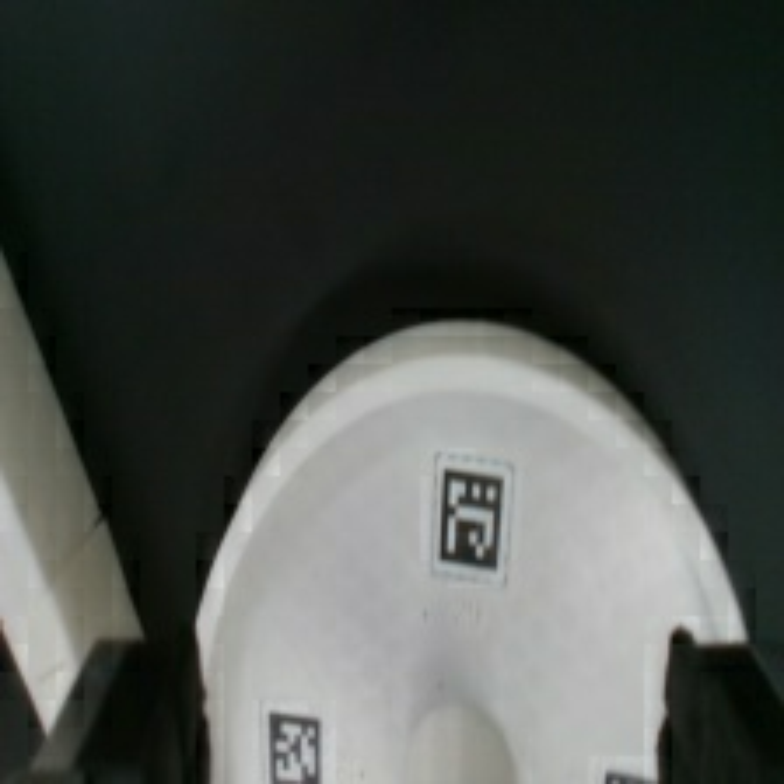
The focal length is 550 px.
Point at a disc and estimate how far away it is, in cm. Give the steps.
Pixel: (463, 544)
Edges: (218, 553), (715, 553)
Span in pixels = 715 - 218 = 497 px
Real span ≈ 15.4 cm
Distance = focal length × real span / span in pixels = 550 × 15.4 / 497 = 17.0 cm
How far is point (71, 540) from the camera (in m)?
0.192
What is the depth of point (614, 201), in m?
0.165
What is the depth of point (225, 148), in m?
0.175
